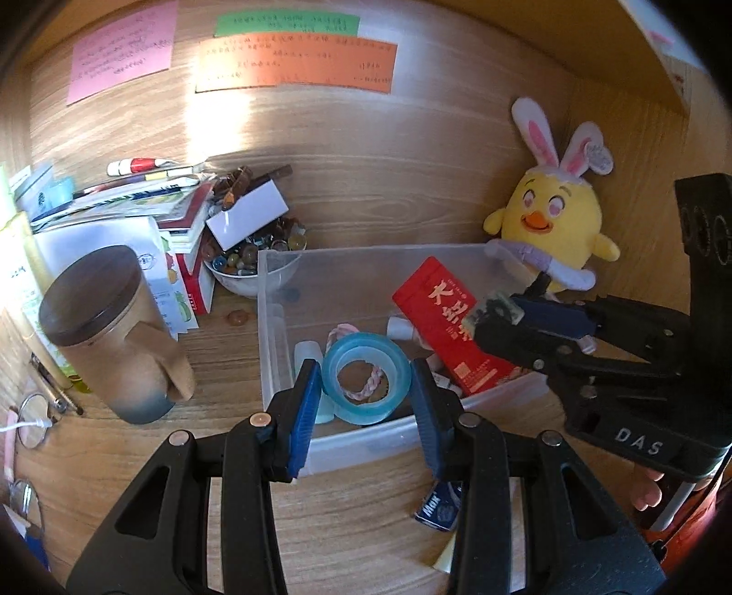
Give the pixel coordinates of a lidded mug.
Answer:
[109,338]

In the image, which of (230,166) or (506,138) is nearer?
(230,166)

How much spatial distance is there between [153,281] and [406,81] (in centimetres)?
32.3

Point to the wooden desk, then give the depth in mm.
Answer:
[357, 517], 142 mm

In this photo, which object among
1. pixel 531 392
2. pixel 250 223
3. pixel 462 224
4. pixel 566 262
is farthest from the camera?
pixel 462 224

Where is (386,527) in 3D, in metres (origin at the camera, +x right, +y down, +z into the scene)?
(0.013, 0.150, 0.137)

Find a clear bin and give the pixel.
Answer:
(274,320)

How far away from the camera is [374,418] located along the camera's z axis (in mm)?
111

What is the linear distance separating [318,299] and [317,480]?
0.528ft

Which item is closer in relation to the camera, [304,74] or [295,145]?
[304,74]

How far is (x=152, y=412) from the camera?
15.2cm

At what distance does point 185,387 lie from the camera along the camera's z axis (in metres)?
0.140

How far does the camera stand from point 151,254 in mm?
162

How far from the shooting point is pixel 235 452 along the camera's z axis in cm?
6.1

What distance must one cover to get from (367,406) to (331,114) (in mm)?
282

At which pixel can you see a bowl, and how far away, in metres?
[242,279], 0.232 metres

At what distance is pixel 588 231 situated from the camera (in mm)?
270

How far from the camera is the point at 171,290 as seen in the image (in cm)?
19.5

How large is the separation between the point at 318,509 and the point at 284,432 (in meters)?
0.122

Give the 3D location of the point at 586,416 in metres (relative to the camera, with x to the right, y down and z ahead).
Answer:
(0.074, 0.040, 0.066)

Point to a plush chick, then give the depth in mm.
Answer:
[549, 238], 292 mm

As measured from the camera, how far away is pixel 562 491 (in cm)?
4.3
